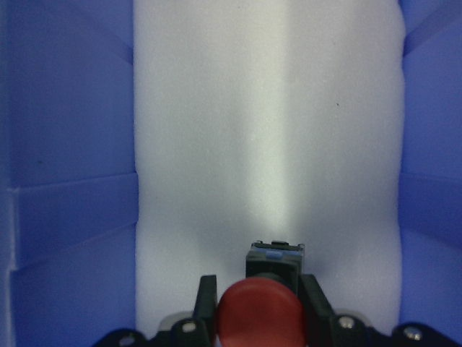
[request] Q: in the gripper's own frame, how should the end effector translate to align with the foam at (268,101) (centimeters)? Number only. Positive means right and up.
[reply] [+1, +10]
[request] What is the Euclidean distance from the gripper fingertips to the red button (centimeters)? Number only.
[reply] 2
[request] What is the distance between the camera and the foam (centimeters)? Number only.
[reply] 22
